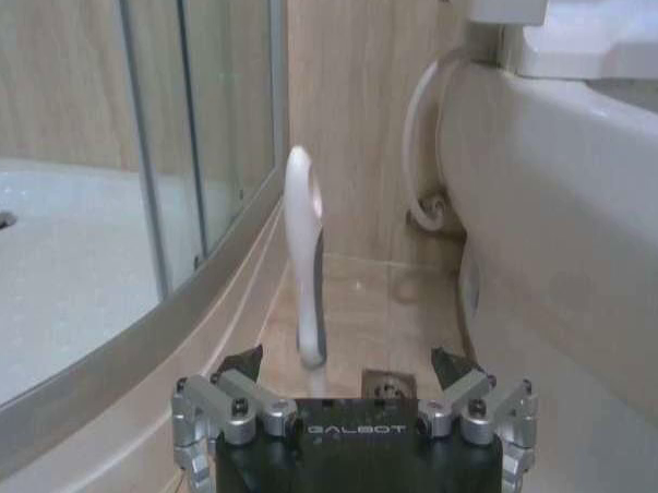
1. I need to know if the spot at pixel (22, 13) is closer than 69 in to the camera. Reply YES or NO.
YES
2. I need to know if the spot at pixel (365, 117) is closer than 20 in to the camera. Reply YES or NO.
NO
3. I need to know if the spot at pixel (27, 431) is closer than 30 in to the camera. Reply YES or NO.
YES
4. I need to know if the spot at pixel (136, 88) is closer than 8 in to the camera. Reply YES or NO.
NO
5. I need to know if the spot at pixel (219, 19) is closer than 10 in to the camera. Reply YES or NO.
NO
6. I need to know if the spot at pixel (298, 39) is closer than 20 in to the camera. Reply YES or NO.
NO
